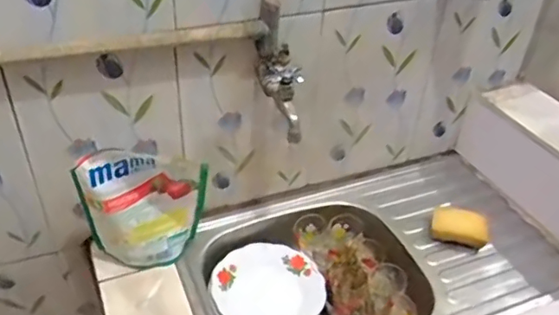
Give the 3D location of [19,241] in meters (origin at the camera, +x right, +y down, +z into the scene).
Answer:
(-0.445, 0.143, 0.961)

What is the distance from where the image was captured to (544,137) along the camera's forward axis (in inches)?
43.92

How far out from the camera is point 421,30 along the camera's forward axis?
1015 mm

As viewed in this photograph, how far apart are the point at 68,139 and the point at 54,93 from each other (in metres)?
0.084

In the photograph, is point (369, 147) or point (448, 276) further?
point (369, 147)

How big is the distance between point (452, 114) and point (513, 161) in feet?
0.513

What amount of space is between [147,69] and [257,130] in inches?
9.50

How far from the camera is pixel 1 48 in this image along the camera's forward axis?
2.475ft

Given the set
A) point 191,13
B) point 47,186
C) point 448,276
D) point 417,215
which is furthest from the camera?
point 417,215

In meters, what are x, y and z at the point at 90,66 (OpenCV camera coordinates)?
(-0.276, -0.133, 0.818)

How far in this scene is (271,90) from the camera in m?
0.883

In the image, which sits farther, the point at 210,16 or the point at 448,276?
the point at 448,276

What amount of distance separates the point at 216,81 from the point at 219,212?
278mm

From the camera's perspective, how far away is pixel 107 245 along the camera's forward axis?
0.956m

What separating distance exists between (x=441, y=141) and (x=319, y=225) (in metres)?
0.353

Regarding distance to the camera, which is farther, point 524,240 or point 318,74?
point 524,240

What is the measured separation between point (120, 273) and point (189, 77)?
0.363 meters

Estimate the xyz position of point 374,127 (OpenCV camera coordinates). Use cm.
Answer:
(19.3, -6.1, 114.5)

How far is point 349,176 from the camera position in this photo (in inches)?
46.64

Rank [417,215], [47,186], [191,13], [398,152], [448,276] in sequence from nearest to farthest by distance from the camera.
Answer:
[191,13] < [47,186] < [448,276] < [417,215] < [398,152]

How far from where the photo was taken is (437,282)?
1005mm

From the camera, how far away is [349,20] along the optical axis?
36.84 inches

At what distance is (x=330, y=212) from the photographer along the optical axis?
111.1cm
